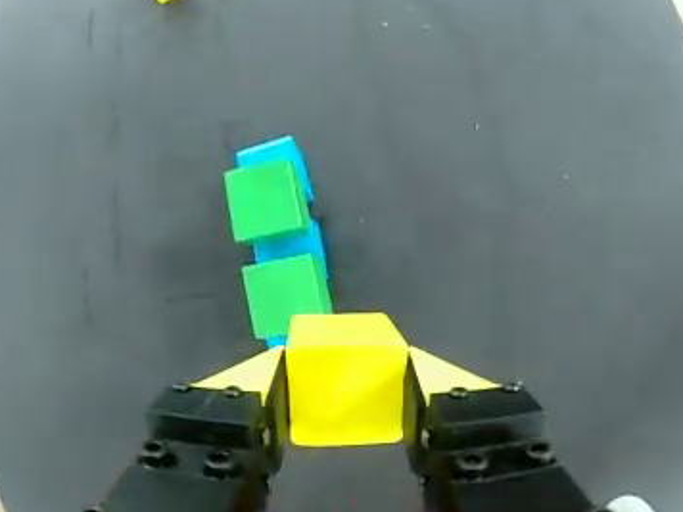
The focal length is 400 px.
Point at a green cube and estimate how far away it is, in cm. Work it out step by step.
Location: (284, 288)
Endpoints: (248, 303), (327, 288)
Span in pixels = √((327 - 248)² + (303 - 288)²) = 80 px
Actual span ≈ 3.3 cm
Distance = focal length · actual span / span in pixels = 400 · 3.3 / 80 = 16.5 cm
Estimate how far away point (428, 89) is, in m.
0.234
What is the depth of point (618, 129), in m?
0.220
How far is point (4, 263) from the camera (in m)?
0.231
